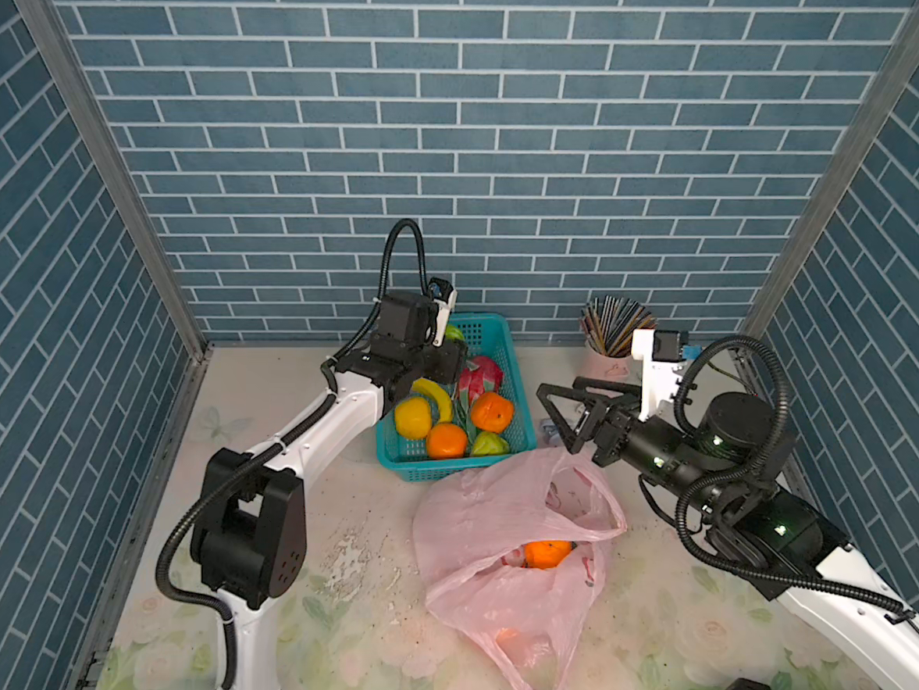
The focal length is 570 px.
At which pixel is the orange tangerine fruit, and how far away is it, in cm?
(446, 441), 103.6 cm
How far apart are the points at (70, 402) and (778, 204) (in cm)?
121.1
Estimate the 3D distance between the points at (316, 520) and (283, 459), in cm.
45.4
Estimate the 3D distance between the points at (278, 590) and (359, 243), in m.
0.702
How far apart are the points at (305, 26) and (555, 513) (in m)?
0.748
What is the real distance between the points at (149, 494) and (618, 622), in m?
0.842
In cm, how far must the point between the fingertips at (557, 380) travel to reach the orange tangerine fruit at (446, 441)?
42.8
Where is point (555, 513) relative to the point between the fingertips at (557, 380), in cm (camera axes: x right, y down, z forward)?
1.5, 16.6, 9.7
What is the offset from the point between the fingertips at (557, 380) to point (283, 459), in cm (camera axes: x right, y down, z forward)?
-27.9, 7.7, -9.2
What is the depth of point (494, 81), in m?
0.859
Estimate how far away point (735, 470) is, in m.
0.489
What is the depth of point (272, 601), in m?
0.556
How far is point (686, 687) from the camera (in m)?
0.815
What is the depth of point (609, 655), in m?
0.842
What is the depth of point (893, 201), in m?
0.863
